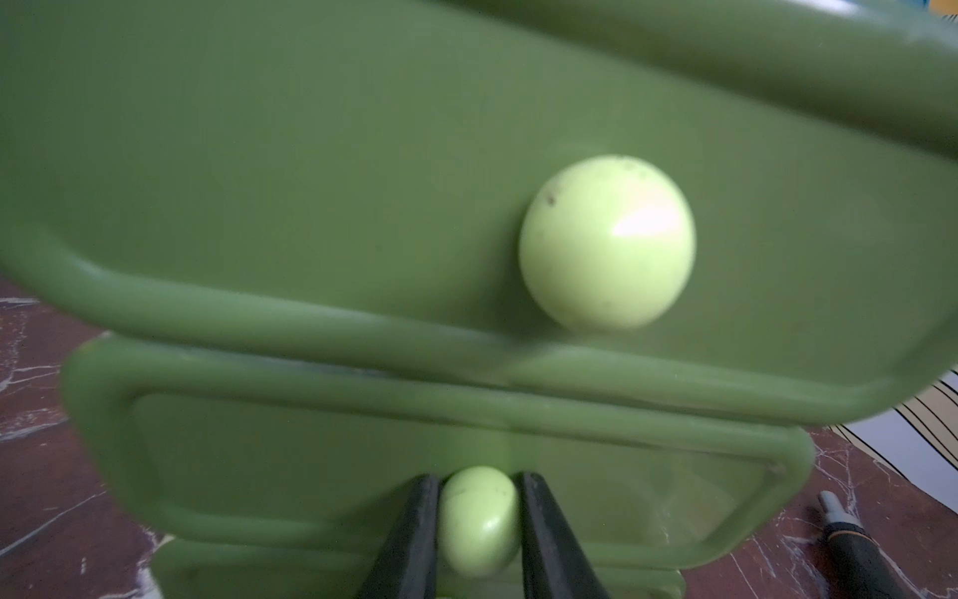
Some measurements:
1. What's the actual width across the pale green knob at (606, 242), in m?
0.028 metres.
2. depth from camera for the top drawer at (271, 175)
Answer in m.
0.057 metres.
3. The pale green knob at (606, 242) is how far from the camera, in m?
0.050 metres.
